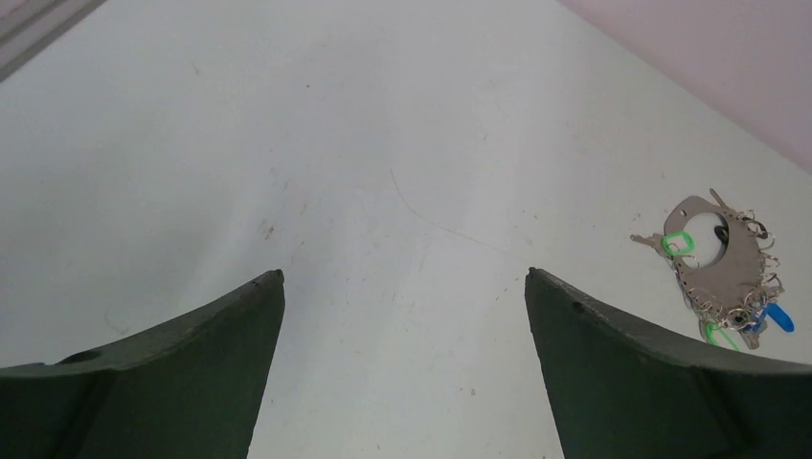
How far must the jaws travel forward to reach the level of the keys at (678, 243) (m)? Number only.
Answer:
0.180
Is the keys at (678, 243) on the left or right of the gripper as seen in the photo?
Answer:
right
